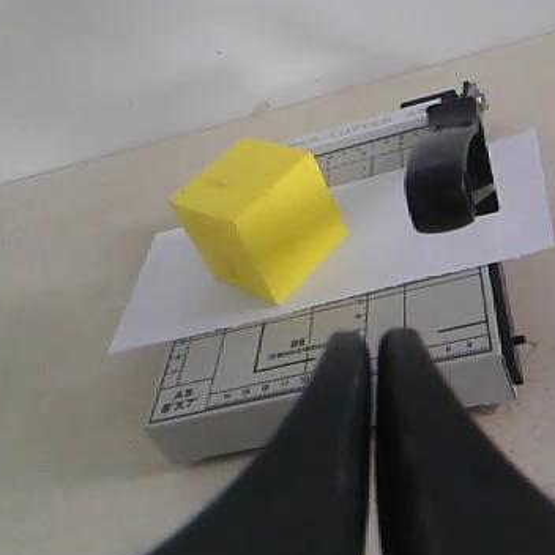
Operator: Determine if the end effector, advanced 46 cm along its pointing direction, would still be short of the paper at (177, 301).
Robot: No.
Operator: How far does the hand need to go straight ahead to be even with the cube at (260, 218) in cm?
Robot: 26.1 cm forward.
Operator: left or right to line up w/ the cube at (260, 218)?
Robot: Left, judging by the image.
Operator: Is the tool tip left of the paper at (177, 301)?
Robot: No.
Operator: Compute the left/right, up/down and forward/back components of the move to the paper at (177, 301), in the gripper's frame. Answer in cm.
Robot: Move the gripper 11.0 cm left, 15.0 cm down and 29.3 cm forward.
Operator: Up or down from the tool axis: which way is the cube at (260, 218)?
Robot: For pointing at the cube at (260, 218), the required vertical shift in the gripper frame is down.
